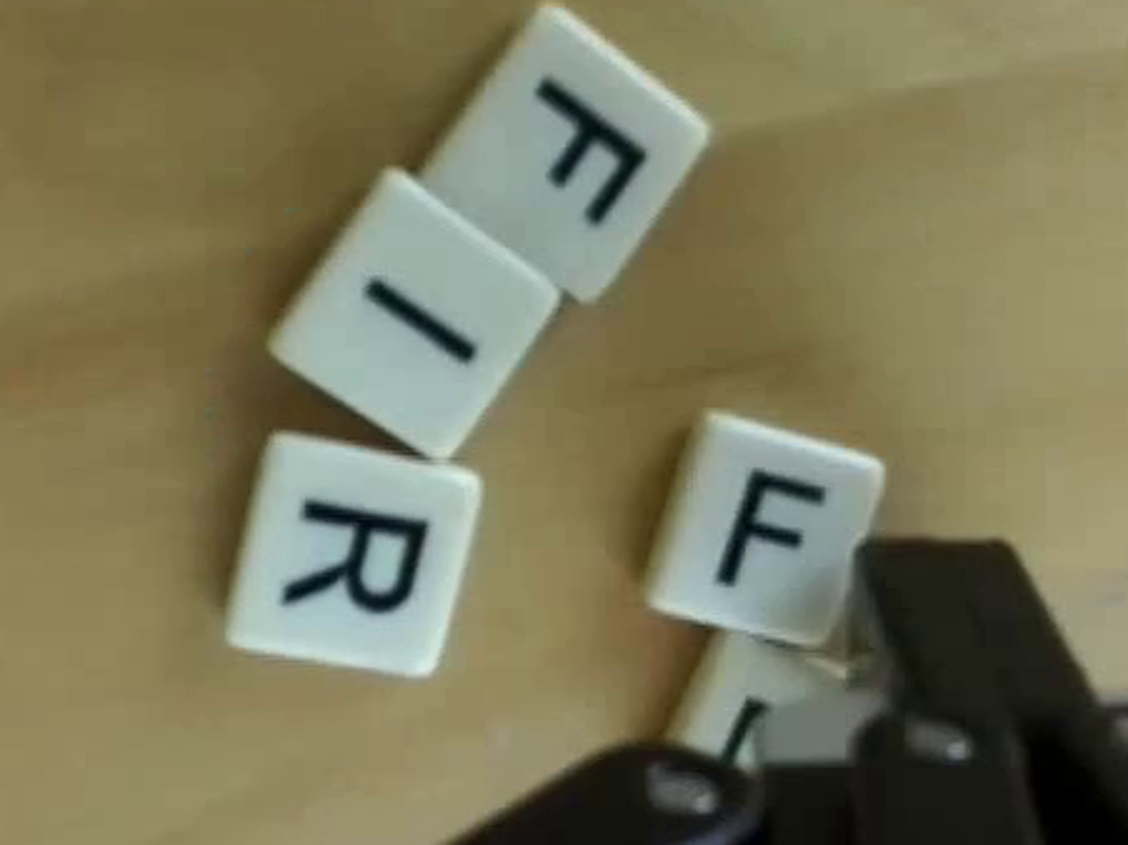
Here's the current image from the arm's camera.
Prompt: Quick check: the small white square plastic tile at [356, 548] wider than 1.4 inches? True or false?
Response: False.

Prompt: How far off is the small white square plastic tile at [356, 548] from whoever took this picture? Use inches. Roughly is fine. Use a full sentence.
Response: The image puts the small white square plastic tile at [356, 548] at a depth of 6 inches.

